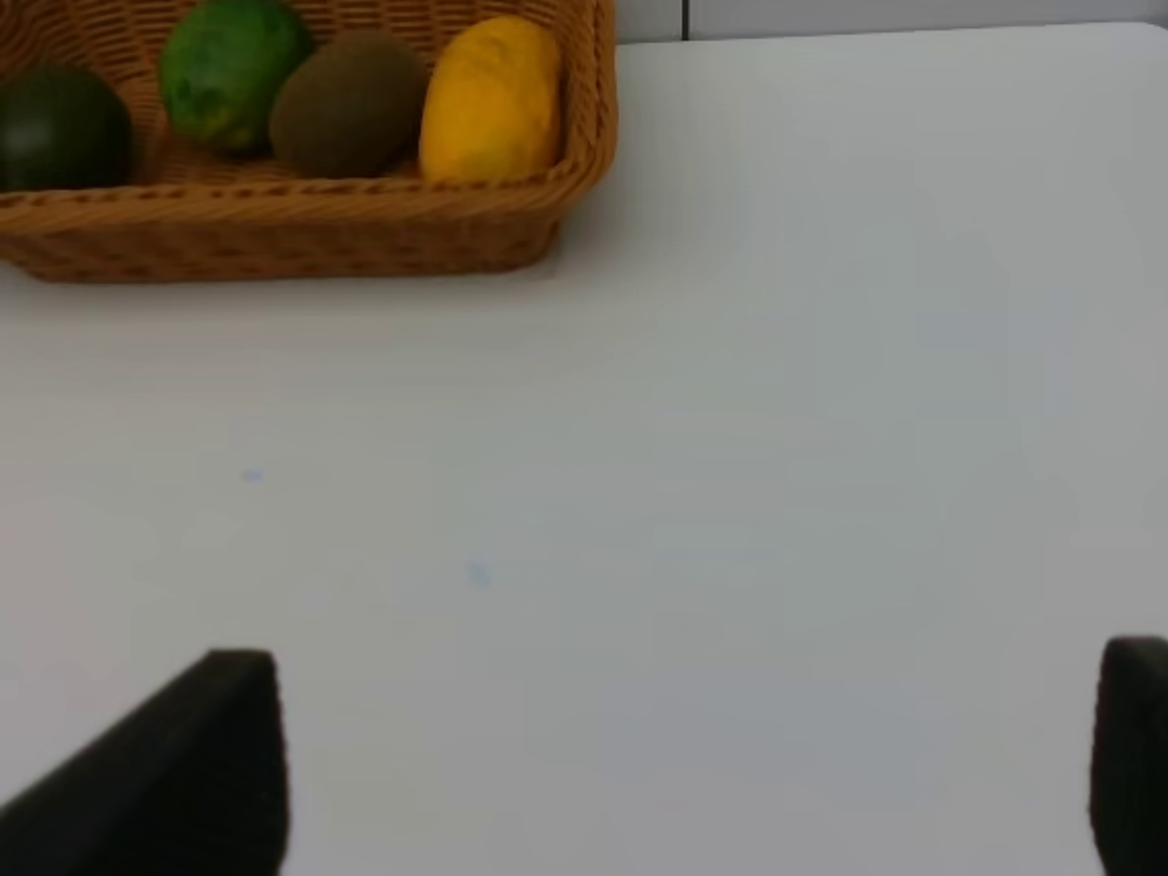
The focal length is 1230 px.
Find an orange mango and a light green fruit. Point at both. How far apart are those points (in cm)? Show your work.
Orange mango: at (493, 96), depth ≈ 51.7 cm
Light green fruit: at (231, 64), depth ≈ 54.5 cm
Offset in the image plane ≈ 12.0 cm
Depth offset = 54.5 - 51.7 = 2.8 cm
Distance = sqrt(offset in the image plane^2 + depth offset^2) = sqrt(12.0^2 + 2.8^2) = 12.3 cm
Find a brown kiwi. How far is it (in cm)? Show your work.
Location: (350, 101)
Opposite edges: (274, 105), (421, 105)
Size in the image = 421 - 274 = 147 px
Physical size ≈ 6.3 cm
Depth = focal length * physical size / size in the image = 1230 * 6.3 / 147 = 52.7 cm
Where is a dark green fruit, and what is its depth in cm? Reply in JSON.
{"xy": [60, 125], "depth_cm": 52.5}
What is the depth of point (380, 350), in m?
0.51
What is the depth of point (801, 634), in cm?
40.9
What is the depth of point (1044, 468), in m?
0.46
